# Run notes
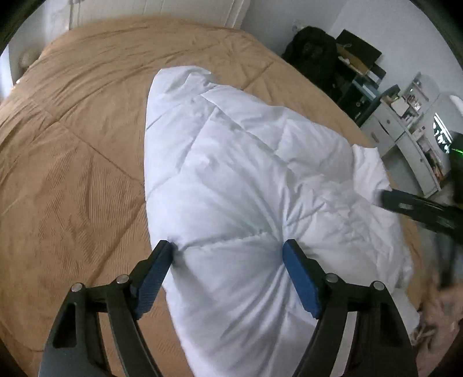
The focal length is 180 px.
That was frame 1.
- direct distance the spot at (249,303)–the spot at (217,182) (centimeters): 8.7
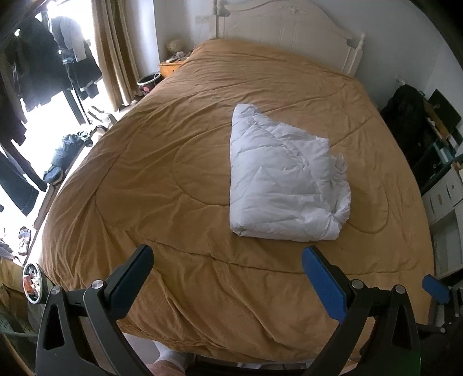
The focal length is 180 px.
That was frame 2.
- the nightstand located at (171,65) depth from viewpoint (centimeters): 129.7
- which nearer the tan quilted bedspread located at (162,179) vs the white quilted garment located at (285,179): white quilted garment
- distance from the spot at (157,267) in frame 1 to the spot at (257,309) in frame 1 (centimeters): 6.5
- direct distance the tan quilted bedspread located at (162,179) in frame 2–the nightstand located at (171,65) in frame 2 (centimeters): 146.2
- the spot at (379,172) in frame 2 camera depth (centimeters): 52.1
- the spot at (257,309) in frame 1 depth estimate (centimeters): 9.2
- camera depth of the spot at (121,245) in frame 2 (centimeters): 35.2
